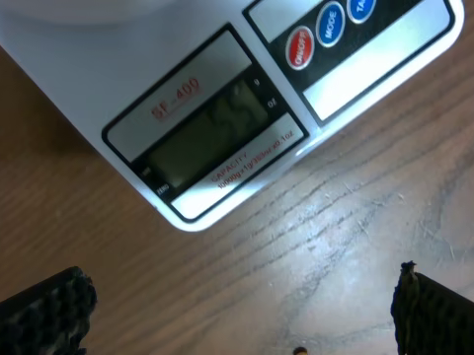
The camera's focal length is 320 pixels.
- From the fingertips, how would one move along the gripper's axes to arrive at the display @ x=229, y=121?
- 0.006 meters to the left, then 0.034 meters up, then 0.059 meters forward
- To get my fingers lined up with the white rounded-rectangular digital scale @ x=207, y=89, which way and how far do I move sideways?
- 0.014 meters to the left
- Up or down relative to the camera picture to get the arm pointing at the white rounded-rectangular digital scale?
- up
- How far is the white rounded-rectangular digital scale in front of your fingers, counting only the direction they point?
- 0.060 meters
